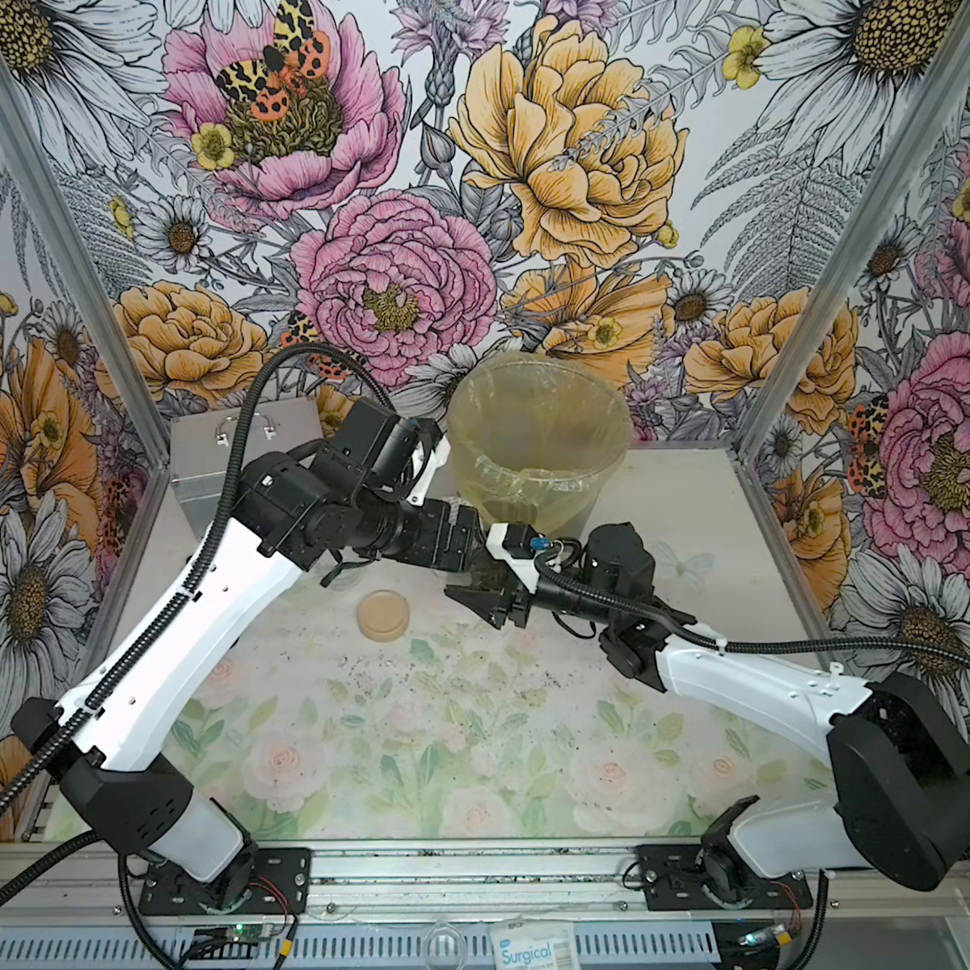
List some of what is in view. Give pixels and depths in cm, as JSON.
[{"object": "loose beige lid", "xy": [382, 615], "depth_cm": 99.6}, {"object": "yellow bin liner bag", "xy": [537, 436], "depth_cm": 102.3}]
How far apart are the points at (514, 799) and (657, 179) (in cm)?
89.2
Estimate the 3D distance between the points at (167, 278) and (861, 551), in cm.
118.1
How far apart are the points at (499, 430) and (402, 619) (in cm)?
34.3
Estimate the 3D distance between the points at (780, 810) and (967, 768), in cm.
18.7
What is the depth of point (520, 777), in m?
0.837
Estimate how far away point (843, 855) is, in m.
0.517
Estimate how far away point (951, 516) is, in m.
0.795
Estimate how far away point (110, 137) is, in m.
0.838
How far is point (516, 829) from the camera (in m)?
0.796
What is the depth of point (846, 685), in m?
0.489
